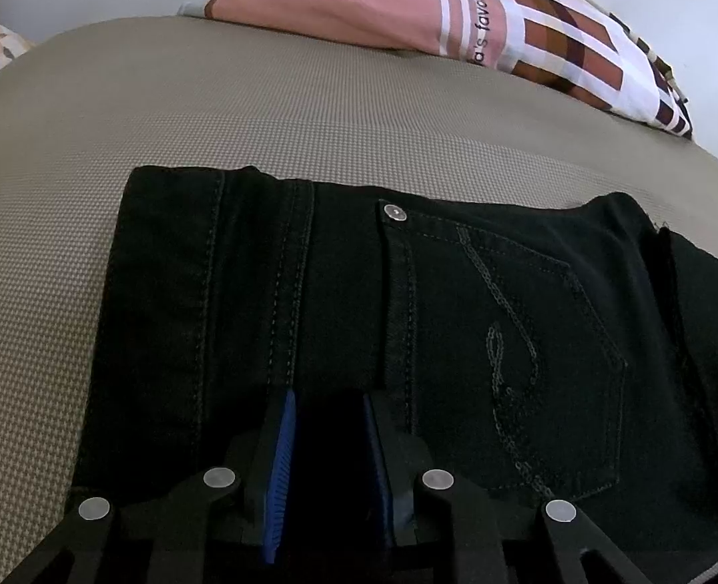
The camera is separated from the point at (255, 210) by 0.14 metres.
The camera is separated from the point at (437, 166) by 0.26 metres.
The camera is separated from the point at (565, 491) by 0.12 metres.
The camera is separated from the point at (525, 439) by 0.13 metres.
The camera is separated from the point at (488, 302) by 0.16 metres.
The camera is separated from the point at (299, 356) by 0.13 metres.
